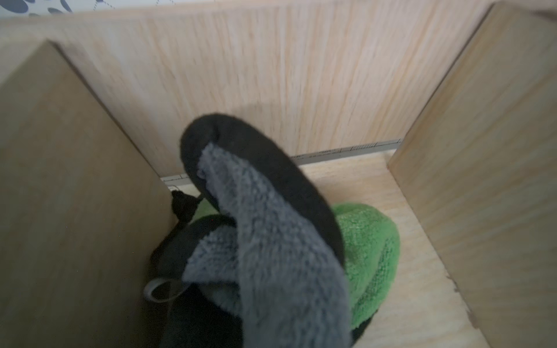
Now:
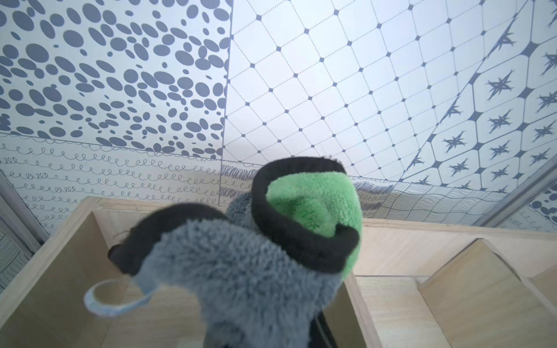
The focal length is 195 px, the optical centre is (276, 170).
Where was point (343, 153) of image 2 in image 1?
out of view
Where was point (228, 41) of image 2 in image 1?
out of view
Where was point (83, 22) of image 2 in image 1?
out of view
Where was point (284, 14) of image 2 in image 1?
out of view
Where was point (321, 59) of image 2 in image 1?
out of view
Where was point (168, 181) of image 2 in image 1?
hidden
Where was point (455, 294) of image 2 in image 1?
[443, 157]
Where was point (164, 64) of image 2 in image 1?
out of view
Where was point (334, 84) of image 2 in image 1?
out of view
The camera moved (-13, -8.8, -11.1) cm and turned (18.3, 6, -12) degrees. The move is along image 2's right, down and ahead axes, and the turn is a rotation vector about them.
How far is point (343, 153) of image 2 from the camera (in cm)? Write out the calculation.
In image 1: out of view, so can't triangulate
Depth ≈ 40.9 cm
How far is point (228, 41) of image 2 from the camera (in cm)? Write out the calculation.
In image 1: out of view, so can't triangulate
Depth ≈ 27.6 cm
